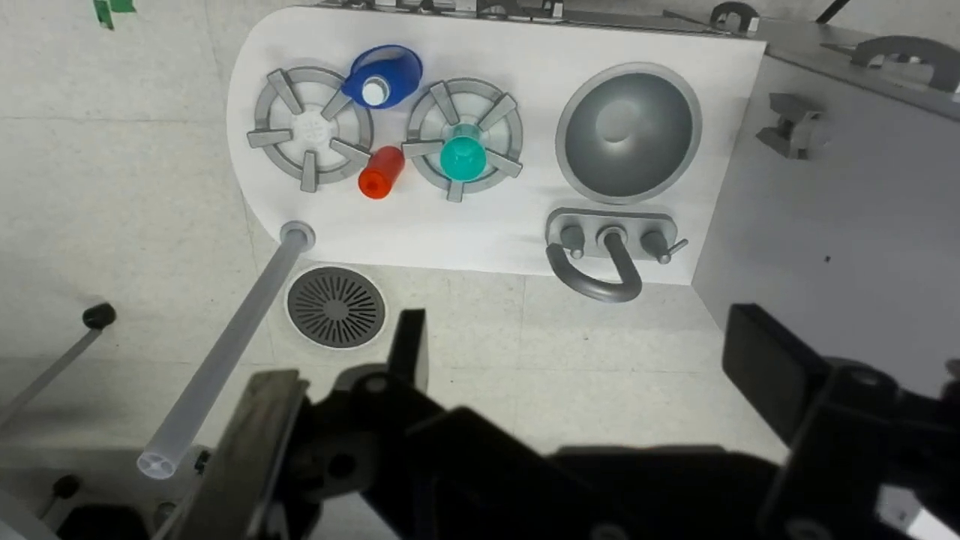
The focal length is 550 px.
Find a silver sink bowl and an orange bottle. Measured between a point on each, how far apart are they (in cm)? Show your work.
Silver sink bowl: at (631, 121), depth ~ 62.7 cm
Orange bottle: at (378, 177), depth ~ 55.0 cm
Gap in the image plane ~ 28.5 cm
Depth gap = 62.7 - 55.0 = 7.7 cm
Total distance = sqrt(gap in the image plane**2 + depth gap**2) = sqrt(28.5**2 + 7.7**2) = 29.5 cm
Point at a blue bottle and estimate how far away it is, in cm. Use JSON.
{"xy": [385, 76], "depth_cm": 49.7}
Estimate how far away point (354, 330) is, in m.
1.22
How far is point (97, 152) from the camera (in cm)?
109.7
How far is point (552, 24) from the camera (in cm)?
57.0
